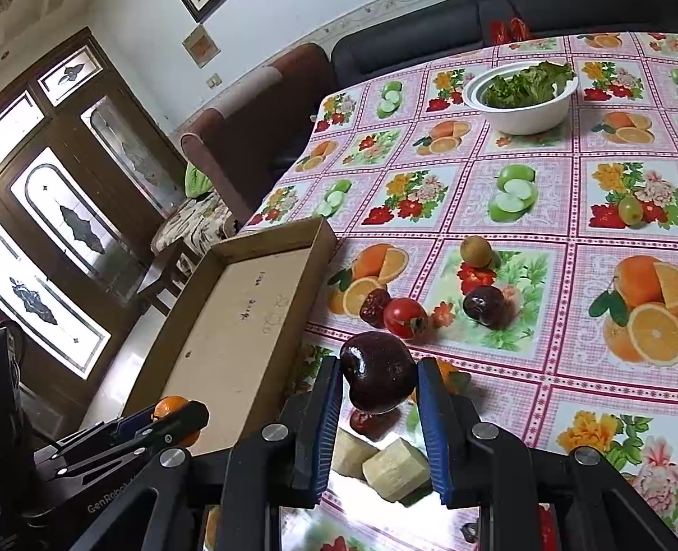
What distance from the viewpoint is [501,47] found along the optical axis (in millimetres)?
429

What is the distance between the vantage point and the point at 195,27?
1.881 m

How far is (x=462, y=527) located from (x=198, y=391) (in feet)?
0.945

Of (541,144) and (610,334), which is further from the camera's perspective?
(541,144)

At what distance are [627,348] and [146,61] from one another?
11.542ft

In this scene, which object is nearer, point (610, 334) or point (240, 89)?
point (610, 334)

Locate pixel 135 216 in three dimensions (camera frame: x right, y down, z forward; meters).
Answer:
(-1.925, -0.545, 2.814)

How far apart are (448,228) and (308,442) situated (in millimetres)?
279

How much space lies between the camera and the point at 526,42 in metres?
0.405

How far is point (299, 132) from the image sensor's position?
1.617 m

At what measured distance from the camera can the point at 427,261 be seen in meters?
0.303

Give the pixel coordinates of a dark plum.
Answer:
(377, 378)

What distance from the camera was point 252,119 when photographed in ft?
4.679

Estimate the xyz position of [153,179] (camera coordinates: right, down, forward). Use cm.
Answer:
(-182.6, -92.8, 294.3)

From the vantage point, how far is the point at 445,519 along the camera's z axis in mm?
153

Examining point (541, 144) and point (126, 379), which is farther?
point (126, 379)

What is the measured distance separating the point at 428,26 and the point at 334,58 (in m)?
0.538

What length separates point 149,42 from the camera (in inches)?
83.48
